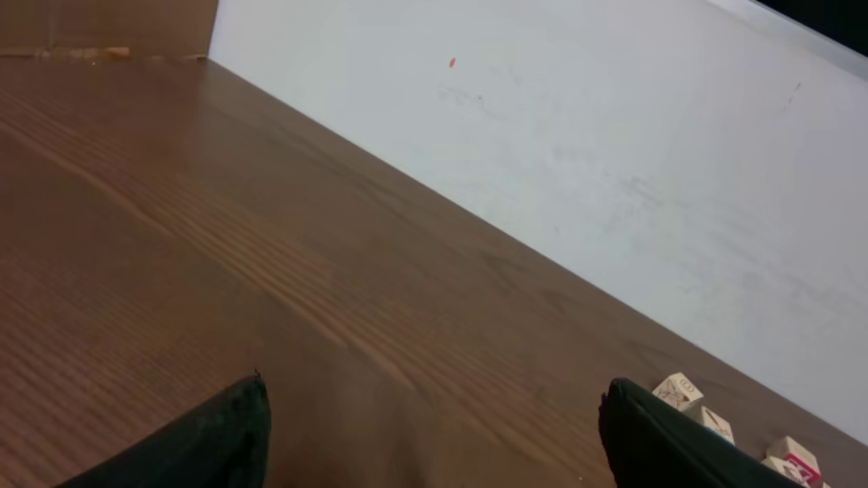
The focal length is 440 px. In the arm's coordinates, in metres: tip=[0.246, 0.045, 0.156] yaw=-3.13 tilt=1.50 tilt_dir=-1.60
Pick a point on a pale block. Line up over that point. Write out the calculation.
Pale block: pixel (676, 391)
Going straight down, the gripper lands: below the image
Gap right in the image ≈ 0.335 m
Gap up in the image ≈ 0.236 m
Image right, in the arm's axes = (cos(yaw), sin(yaw)) = (cos(-3.13), sin(-3.13)) = (-1.000, -0.012)
Image up, in the arm's axes = (-sin(yaw), cos(yaw)) = (0.012, -1.000)
Move = gap right * image right + gap up * image up = 0.335 * (-1.000, -0.012) + 0.236 * (0.012, -1.000) = (-0.332, -0.240) m
Target = tip + move = (0.246, 0.045) + (-0.332, -0.240) = (-0.086, -0.195) m
Length of the move = sqrt((-0.332)^2 + (-0.240)^2) = 0.410 m
Already lined up (within 0.02 m)? 0.410 >= 0.02, so no
